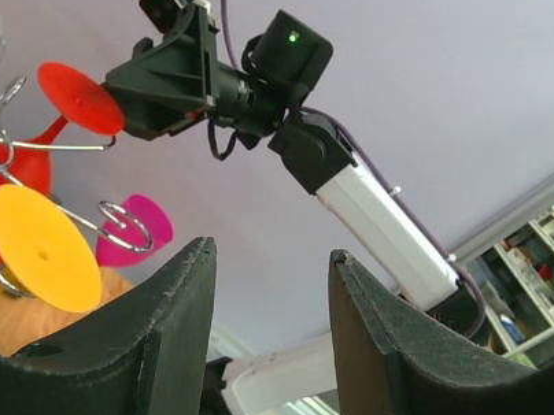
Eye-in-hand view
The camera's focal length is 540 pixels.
Query: For the log: distance between the surface at (143, 202) and the surface at (181, 111) (centimetres)?
Result: I'd say 32.3 centimeters.
Query: How far is the surface at (370, 226) from where the picture was taken (centimetres)?
Result: Close to 55.9 centimeters.
Query: From where this photo was taken, how far away is the surface at (543, 286) (centimetres)?
Result: Around 419.2 centimeters.
